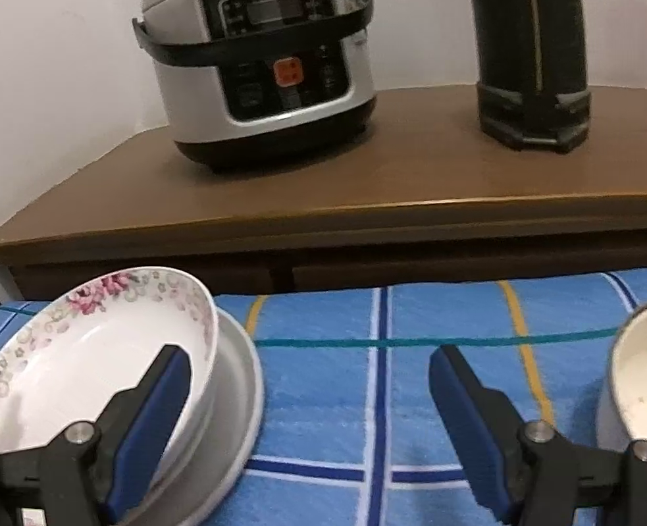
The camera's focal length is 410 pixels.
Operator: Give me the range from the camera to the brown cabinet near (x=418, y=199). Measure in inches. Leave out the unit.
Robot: 10.1
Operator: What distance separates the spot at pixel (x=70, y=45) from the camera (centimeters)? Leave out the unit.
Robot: 46.9
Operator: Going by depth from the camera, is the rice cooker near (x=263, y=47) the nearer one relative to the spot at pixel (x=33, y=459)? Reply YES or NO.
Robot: NO
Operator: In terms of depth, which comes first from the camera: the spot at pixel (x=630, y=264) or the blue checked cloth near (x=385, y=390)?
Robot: blue checked cloth near (x=385, y=390)
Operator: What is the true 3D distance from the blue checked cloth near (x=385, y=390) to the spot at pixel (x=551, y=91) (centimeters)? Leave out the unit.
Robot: 25.6
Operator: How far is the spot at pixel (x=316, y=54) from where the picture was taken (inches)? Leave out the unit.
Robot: 11.5
